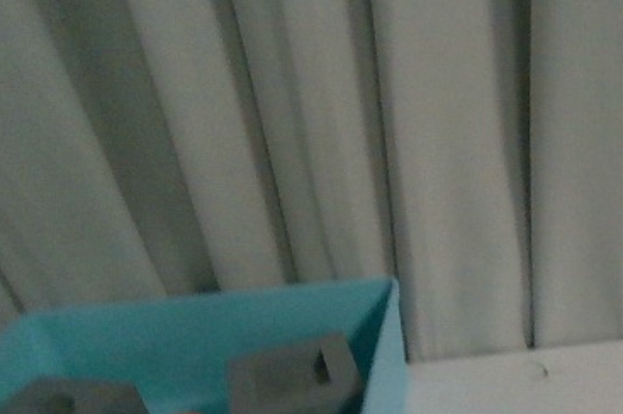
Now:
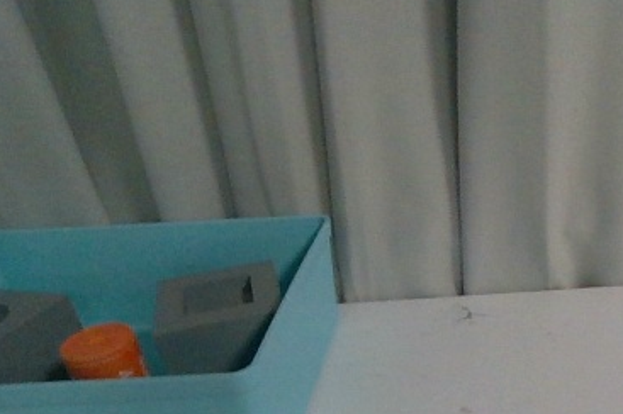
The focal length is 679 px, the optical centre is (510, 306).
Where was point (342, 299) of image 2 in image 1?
[408, 359]
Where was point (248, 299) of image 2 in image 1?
[324, 378]
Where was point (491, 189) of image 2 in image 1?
[566, 239]
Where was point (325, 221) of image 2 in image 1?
[393, 284]
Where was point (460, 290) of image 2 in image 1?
[531, 343]
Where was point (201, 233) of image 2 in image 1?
[263, 302]
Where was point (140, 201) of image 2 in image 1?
[197, 270]
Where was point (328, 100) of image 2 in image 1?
[396, 160]
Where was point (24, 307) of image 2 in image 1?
[91, 400]
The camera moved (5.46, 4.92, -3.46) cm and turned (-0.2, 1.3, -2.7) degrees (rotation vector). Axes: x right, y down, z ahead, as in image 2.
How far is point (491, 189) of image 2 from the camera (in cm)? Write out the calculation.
Match in image 1: (566, 239)
Lens distortion: small
Corrected for the turn = (566, 239) rotated by (0.2, -1.3, 2.7) degrees = (554, 239)
Disparity in x = 554 - 491 = 63 px
Pixels from centre = 554 - 510 = 44 px
Depth = (focal length * move right - pixels from centre * move ahead) / disparity = (679 * 5.46 - 44 * (-3.46)) / 63 = (3707.34 - (-152.24)) / 63 = 3859.58 / 63 = 61.3 cm
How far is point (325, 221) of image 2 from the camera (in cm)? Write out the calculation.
Match in image 1: (393, 284)
Lens distortion: small
Corrected for the turn = (393, 284) rotated by (0.2, -1.3, 2.7) degrees = (378, 276)
Disparity in y = 276 - 221 = 55 px
Pixels from centre = 276 - 306 = -30 px
Depth = (focal length * move down - pixels from centre * move ahead) / disparity = (679 * 4.92 - (-30) * (-3.46)) / 55 = (3340.68 - 103.8) / 55 = 3236.88 / 55 = 58.9 cm
